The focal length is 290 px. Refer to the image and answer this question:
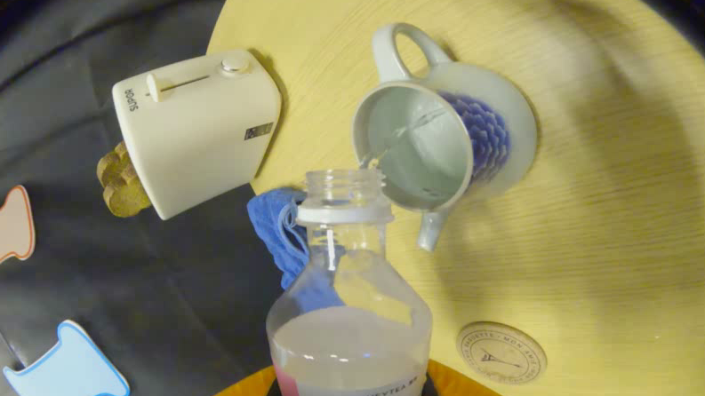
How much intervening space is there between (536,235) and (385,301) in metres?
0.123

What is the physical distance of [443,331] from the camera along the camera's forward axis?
0.245 metres

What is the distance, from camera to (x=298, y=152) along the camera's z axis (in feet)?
1.050

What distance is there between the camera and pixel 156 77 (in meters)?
0.211

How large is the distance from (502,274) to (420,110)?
14.1cm

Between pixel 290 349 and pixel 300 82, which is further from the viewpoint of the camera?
pixel 300 82

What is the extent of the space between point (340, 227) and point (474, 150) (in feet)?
0.196

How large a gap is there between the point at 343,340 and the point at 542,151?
0.148 m

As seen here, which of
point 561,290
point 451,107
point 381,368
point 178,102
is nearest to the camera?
point 381,368

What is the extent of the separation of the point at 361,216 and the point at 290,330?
0.169 ft

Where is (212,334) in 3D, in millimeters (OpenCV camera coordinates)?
(-213, 223, 340)

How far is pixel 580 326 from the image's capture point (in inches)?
5.24

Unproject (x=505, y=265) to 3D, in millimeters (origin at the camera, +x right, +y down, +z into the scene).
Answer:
(110, 51, 175)

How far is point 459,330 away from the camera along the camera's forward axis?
0.228 m

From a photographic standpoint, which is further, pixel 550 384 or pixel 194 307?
pixel 194 307

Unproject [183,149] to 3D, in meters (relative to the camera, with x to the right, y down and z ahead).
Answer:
(-0.161, -0.060, 0.237)

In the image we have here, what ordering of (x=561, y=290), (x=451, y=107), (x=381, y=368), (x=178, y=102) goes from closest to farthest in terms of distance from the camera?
(x=381, y=368) < (x=451, y=107) < (x=561, y=290) < (x=178, y=102)

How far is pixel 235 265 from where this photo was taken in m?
0.397

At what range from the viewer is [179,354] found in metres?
0.299

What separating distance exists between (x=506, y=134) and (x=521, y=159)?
0.070ft

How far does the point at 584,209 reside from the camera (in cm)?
12.1

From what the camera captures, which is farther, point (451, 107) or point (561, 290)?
point (561, 290)

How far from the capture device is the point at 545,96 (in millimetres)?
118
